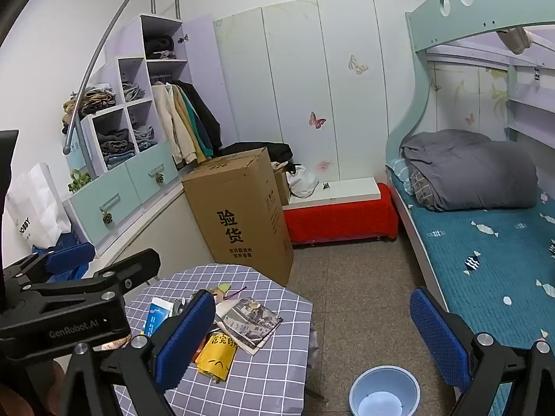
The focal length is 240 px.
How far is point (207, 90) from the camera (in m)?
1.467
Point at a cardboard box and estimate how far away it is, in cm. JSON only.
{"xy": [280, 176], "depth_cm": 158.5}
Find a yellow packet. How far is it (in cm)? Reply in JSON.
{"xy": [215, 359], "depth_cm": 36.8}
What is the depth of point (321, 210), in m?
1.630
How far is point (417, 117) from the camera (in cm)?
153.6
